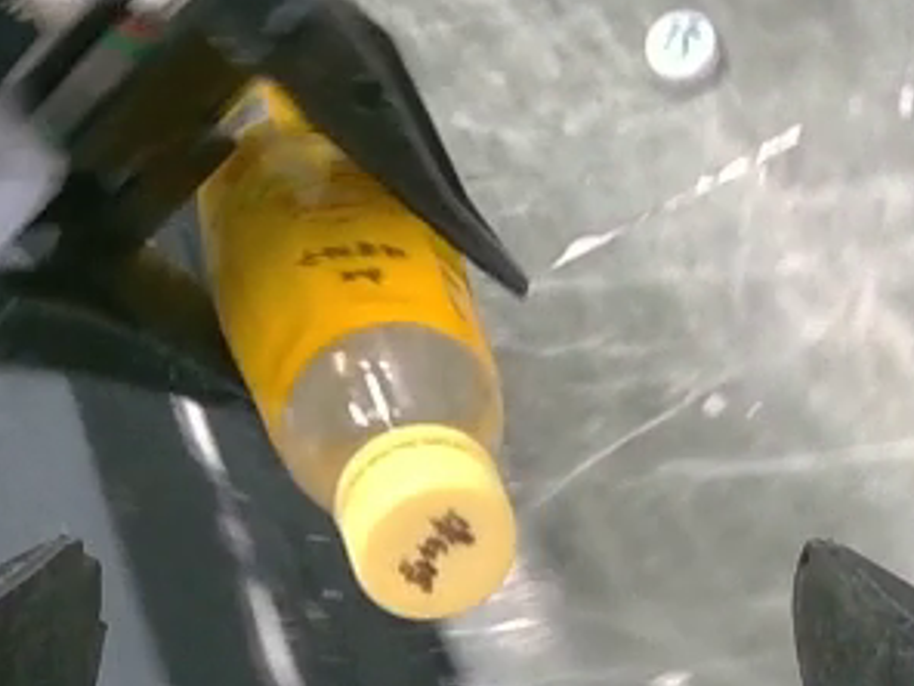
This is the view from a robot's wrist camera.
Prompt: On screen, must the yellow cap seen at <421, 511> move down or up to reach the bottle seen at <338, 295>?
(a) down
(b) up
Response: b

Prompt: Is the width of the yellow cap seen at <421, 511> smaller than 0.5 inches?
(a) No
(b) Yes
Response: a

